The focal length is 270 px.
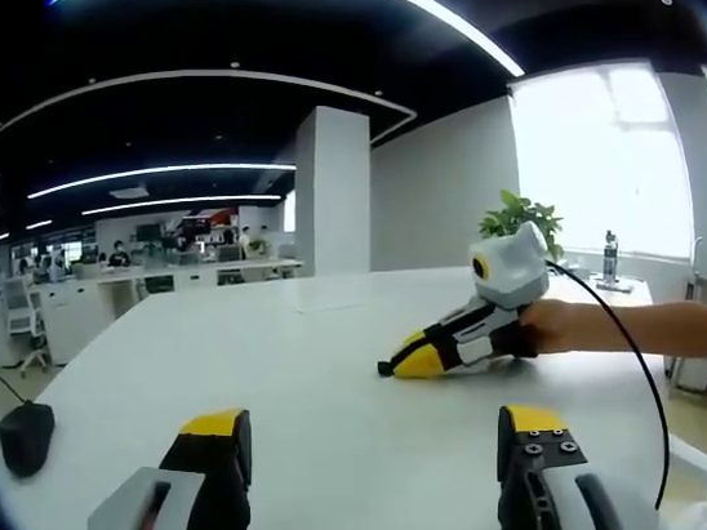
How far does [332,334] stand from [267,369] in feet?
0.472

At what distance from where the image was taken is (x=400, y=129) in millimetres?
3568

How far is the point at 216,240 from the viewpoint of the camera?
4792 millimetres

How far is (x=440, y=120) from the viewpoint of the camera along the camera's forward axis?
2.921m

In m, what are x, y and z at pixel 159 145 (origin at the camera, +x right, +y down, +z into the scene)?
(-3.025, -1.929, 3.159)

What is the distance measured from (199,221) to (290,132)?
249.9cm

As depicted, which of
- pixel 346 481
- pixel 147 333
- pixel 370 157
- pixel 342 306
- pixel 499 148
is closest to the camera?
pixel 346 481

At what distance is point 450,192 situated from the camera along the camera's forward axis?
9.630 ft

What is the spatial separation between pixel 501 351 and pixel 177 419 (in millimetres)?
305

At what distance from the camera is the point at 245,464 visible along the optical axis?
0.240 feet

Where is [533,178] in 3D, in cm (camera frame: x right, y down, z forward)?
(170.0, -86.8, 211.4)

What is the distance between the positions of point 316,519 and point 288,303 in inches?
22.13

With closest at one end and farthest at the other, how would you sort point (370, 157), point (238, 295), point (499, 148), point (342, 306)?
point (342, 306) < point (238, 295) < point (499, 148) < point (370, 157)

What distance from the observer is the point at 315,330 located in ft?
1.418

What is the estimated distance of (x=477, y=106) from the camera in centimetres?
243.1

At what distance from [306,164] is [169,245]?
3664mm

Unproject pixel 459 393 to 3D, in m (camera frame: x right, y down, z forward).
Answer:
(0.098, 0.118, 0.219)

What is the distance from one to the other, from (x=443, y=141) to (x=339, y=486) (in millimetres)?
3443

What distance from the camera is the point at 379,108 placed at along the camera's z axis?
10.182ft

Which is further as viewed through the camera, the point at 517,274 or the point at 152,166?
the point at 152,166

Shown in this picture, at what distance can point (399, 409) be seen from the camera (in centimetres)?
20.3

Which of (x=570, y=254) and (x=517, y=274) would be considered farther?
(x=570, y=254)

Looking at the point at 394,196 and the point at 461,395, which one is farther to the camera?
the point at 394,196
